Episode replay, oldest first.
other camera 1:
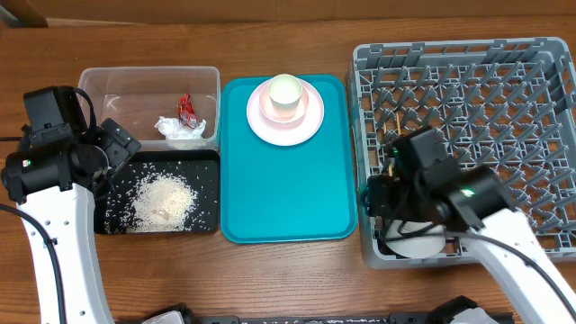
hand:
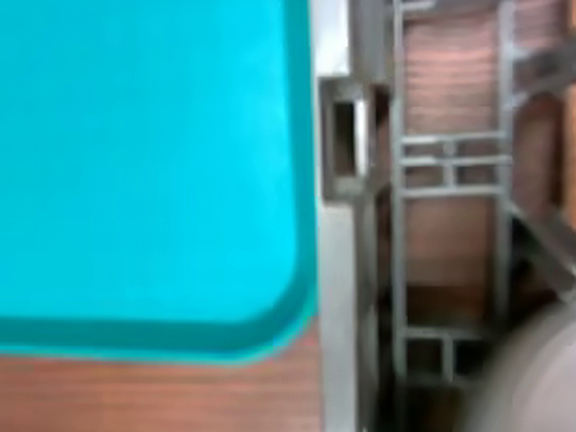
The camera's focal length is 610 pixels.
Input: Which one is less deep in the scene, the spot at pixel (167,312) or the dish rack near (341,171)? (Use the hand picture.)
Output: The dish rack near (341,171).
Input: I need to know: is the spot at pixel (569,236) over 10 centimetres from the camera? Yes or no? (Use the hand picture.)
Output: Yes.
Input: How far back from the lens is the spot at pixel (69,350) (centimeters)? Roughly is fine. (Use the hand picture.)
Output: Approximately 27 centimetres.
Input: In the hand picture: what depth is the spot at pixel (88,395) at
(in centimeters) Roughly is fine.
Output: Approximately 30 centimetres.
